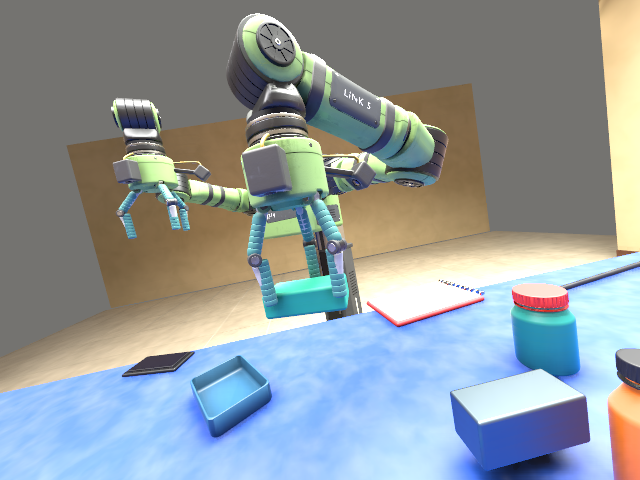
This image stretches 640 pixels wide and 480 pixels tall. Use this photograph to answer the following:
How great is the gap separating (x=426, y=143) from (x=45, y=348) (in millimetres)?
4918

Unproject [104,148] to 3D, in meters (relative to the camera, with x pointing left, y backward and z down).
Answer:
(4.222, -4.622, -1.793)

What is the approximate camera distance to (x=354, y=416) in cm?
30.3

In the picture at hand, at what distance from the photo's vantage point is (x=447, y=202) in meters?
5.315

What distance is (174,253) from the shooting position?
16.002 ft

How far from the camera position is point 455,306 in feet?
1.727

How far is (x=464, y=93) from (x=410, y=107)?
4.160ft

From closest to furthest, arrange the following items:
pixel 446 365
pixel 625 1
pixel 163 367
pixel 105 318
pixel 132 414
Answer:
pixel 446 365 → pixel 132 414 → pixel 163 367 → pixel 625 1 → pixel 105 318

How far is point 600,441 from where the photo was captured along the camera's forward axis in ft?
0.735

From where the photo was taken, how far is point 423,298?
0.585 m

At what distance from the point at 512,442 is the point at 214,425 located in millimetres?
324

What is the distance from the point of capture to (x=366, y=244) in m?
5.220

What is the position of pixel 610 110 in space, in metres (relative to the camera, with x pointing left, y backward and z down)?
(-2.816, -2.287, -1.255)

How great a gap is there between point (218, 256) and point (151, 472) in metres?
5.065

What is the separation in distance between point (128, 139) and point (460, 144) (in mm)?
6245

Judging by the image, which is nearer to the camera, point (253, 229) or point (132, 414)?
point (253, 229)

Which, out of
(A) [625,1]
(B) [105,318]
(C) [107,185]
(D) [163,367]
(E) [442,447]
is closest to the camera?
(E) [442,447]

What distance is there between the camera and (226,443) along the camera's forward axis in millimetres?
298

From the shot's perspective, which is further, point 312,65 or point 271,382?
point 271,382

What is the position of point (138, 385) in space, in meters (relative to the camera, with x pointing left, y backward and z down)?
(0.359, -0.467, 0.288)

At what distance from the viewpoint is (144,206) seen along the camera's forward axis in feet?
15.623

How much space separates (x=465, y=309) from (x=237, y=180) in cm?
500.6

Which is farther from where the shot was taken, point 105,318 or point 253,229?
point 105,318
